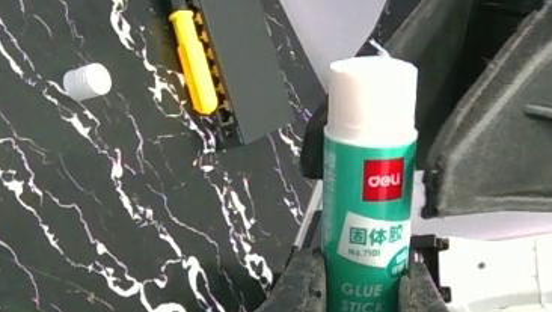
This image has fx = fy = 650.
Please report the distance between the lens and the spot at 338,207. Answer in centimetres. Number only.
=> 13.1
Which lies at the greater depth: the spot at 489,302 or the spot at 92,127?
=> spot at 489,302
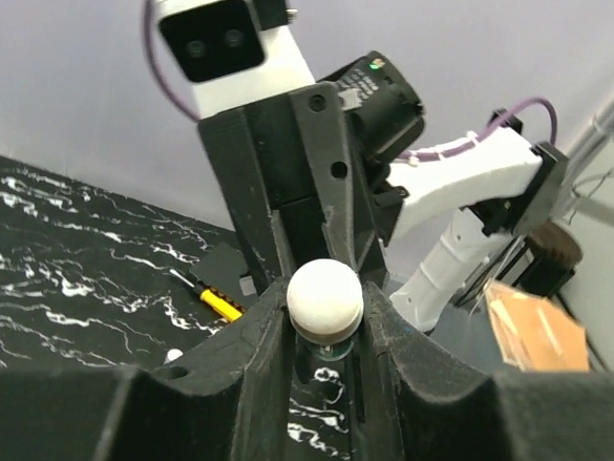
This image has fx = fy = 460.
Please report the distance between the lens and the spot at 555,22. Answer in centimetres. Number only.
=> 68.2
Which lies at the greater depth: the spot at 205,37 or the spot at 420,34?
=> spot at 420,34
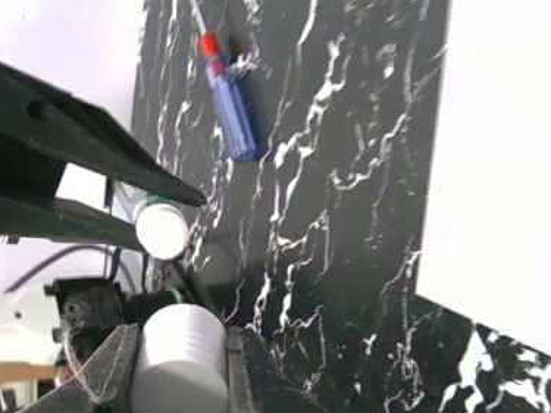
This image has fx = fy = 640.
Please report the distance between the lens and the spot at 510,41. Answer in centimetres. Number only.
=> 30.2
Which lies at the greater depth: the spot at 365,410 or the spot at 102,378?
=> spot at 365,410
